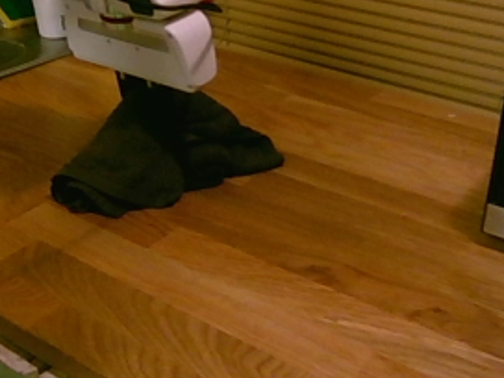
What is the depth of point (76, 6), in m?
0.776
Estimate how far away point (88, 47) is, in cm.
79.9
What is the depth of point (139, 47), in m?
0.738
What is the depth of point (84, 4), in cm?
76.6
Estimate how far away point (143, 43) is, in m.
0.735
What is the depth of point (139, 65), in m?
0.753
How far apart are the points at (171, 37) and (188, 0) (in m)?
0.037
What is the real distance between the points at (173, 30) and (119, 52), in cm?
10.7
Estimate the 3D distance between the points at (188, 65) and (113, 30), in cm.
11.3
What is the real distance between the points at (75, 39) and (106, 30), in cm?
6.1
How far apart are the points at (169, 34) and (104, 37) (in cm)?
11.7
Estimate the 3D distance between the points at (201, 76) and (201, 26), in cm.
4.7
